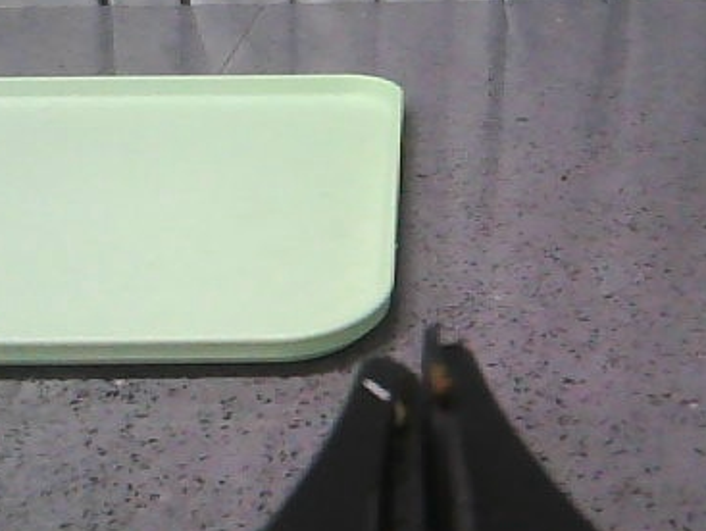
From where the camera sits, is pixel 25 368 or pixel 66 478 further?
pixel 25 368

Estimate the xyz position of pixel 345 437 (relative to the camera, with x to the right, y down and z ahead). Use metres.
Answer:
(-0.001, 0.016, 0.094)

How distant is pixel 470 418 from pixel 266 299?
0.781 ft

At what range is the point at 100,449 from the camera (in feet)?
0.882

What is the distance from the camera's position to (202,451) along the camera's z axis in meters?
0.265

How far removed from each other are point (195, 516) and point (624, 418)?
11.8cm

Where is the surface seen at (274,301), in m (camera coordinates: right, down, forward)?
(-0.027, 0.012, 0.328)

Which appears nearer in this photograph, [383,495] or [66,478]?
[383,495]

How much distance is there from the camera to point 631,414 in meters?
0.269

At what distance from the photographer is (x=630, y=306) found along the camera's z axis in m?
0.319

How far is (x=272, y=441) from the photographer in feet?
0.879

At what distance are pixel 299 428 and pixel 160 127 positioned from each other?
254mm

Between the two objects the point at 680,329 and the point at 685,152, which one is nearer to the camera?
the point at 680,329

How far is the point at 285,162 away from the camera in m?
0.436

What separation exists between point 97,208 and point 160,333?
4.19 inches

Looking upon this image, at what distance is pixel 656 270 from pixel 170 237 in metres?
0.184

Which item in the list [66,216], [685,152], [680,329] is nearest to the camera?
[680,329]

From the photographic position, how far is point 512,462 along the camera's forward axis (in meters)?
0.087

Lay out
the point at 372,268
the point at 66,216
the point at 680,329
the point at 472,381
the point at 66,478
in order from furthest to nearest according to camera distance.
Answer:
the point at 66,216
the point at 372,268
the point at 680,329
the point at 66,478
the point at 472,381

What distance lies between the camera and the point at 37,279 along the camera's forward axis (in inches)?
13.74

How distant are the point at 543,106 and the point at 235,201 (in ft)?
0.613

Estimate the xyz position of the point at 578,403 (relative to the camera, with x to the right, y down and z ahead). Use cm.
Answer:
(6.5, 3.9, 27.5)

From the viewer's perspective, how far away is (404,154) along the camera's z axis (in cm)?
44.7
